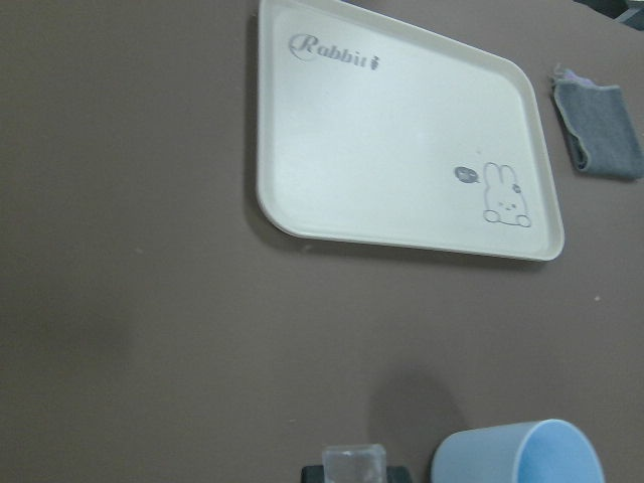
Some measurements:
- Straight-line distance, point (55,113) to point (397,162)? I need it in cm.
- 25.2 cm.
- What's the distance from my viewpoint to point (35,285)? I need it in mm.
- 251 mm.
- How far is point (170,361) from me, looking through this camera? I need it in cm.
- 27.0 cm.
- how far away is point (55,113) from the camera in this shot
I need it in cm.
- 28.3 cm.
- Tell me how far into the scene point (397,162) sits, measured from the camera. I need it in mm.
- 395 mm.
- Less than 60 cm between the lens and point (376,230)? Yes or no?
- Yes.
